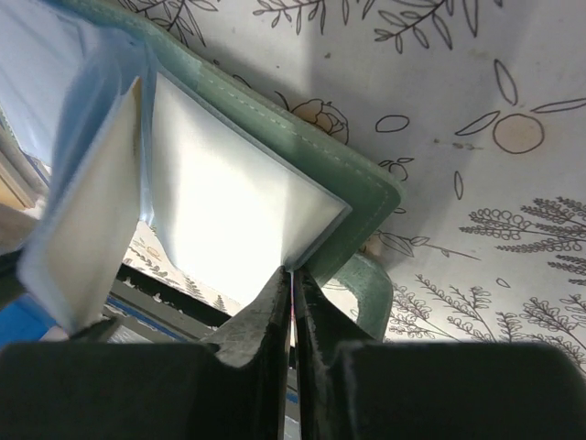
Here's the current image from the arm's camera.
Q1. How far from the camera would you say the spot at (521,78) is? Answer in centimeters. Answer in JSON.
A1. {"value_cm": 7.1}

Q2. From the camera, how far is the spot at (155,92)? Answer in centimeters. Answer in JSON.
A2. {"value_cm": 10.6}

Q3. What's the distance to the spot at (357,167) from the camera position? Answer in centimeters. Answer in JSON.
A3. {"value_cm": 9.8}

